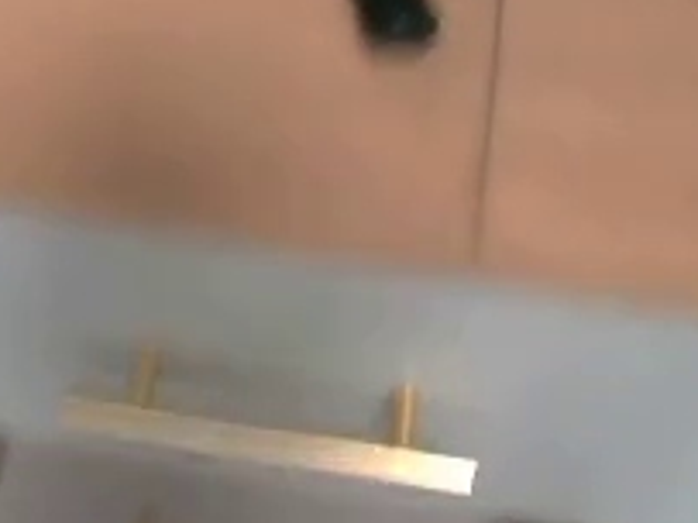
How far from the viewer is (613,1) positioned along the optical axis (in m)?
0.368

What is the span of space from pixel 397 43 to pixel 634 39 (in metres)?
0.075

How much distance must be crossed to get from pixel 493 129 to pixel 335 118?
1.80 inches

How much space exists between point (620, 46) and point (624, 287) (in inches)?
3.19

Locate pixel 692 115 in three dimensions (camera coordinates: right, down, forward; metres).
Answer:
(0.100, -0.042, 0.348)

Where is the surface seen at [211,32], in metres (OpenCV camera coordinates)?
(-0.041, -0.067, 0.339)

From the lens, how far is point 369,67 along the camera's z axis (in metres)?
0.340

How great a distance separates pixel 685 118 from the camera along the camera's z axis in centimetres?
34.7

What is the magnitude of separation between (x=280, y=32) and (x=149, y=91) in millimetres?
45

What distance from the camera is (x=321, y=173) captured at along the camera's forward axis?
0.320 m

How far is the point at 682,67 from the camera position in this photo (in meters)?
0.357

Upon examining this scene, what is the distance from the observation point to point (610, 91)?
348 millimetres

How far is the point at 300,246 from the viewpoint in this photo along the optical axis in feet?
1.029

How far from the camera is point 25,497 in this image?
67.0cm

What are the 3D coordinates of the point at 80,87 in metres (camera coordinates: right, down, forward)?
(-0.077, -0.049, 0.322)

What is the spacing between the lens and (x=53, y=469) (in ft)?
2.238
